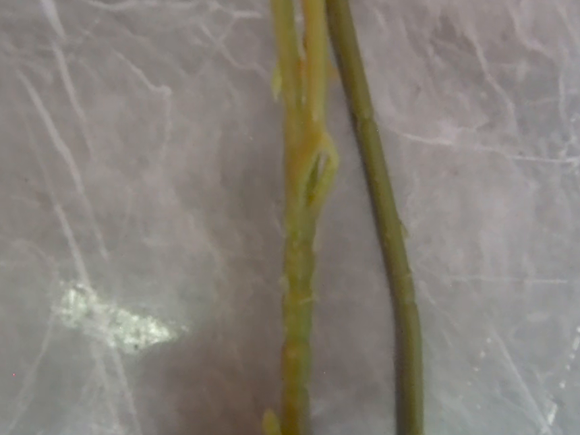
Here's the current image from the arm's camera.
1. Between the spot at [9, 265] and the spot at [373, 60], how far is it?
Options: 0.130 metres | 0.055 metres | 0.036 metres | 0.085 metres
0.085 metres
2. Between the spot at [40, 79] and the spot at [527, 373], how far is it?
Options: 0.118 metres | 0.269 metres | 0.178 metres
0.118 metres
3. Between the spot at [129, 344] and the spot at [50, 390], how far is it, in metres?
0.018 metres.
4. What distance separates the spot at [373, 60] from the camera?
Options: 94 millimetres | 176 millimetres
94 millimetres
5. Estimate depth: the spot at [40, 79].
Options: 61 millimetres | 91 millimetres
91 millimetres
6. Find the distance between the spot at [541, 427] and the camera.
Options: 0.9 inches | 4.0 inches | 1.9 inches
4.0 inches
